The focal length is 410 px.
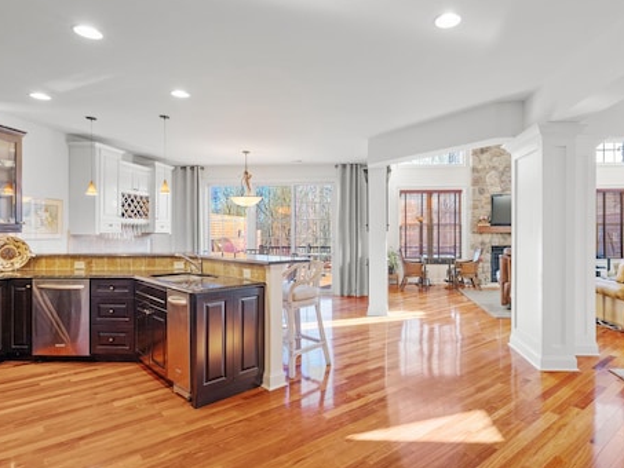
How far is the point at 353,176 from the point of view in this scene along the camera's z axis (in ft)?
26.3

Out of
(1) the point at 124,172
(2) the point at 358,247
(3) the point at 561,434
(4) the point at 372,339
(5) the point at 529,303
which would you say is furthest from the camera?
(2) the point at 358,247

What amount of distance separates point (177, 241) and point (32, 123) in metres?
3.69

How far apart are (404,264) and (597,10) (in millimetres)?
6669

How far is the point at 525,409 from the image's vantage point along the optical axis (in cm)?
284

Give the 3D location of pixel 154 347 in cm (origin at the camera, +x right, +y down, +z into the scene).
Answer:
(-135, 100, 379)

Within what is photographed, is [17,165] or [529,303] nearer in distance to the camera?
[529,303]

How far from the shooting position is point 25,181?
543 centimetres

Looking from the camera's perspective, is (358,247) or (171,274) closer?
(171,274)

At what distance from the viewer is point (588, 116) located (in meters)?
3.55

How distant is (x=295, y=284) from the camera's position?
3.79 metres

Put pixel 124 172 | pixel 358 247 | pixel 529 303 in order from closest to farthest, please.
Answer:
pixel 529 303 → pixel 124 172 → pixel 358 247

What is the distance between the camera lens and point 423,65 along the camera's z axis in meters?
3.06

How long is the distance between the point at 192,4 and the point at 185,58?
83cm

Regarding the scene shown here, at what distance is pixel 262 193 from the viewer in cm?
882

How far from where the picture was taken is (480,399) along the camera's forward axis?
3030mm

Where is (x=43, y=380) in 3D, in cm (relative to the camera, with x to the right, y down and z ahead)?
(-229, 127, 384)

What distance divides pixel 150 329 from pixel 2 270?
1877 millimetres

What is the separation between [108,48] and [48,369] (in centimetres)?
298

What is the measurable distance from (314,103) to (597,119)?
9.52ft

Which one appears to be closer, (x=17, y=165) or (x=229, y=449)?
(x=229, y=449)

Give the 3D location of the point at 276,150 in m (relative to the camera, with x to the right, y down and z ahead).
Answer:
(-0.56, -1.38, 6.85)

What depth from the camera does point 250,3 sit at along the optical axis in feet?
7.58
